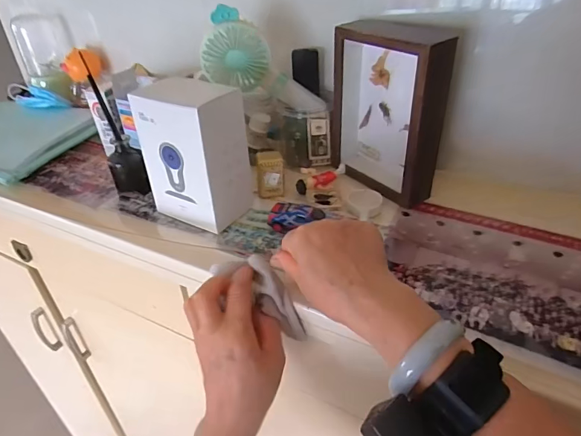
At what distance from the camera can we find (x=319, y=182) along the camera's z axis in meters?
0.543

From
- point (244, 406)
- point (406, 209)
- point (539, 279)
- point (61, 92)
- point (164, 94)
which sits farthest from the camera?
point (61, 92)

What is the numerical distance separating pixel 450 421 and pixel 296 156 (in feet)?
1.329

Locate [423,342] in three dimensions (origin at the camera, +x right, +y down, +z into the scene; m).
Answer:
(0.090, 0.084, 0.277)

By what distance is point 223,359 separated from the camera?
14.02 inches

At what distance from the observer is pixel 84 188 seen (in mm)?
587

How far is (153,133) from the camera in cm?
44.7

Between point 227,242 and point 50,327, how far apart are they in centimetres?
51.3

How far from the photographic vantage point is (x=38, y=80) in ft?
2.617

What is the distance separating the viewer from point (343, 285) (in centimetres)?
30.3

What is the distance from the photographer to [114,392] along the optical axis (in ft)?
3.178

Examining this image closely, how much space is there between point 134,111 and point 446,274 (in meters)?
0.368

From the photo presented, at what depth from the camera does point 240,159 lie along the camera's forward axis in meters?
0.469

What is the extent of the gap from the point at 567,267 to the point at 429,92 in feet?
0.740

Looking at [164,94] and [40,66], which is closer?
[164,94]

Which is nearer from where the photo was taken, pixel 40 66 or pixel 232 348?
pixel 232 348

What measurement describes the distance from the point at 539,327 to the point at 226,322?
270 millimetres

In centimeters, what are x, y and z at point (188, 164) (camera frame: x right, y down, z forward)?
(-11.0, -5.7, 44.1)

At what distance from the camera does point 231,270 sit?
403 millimetres

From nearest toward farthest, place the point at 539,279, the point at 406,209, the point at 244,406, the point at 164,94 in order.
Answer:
1. the point at 244,406
2. the point at 539,279
3. the point at 164,94
4. the point at 406,209

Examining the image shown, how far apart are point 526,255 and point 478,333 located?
0.428ft

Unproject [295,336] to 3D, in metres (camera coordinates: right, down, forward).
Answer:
(0.005, 0.114, 0.398)

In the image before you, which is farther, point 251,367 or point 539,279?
point 539,279
